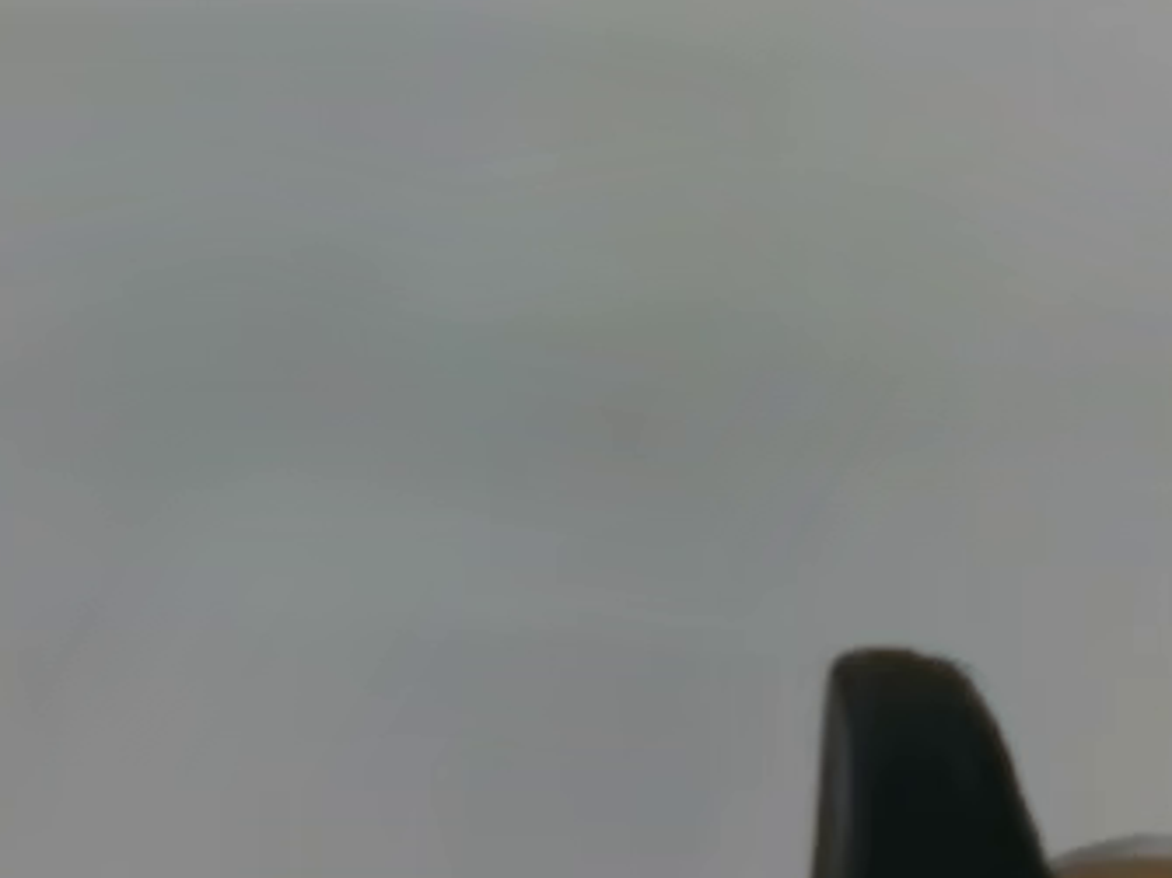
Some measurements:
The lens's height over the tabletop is 48 centimeters.
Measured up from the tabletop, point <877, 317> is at 0 centimeters.
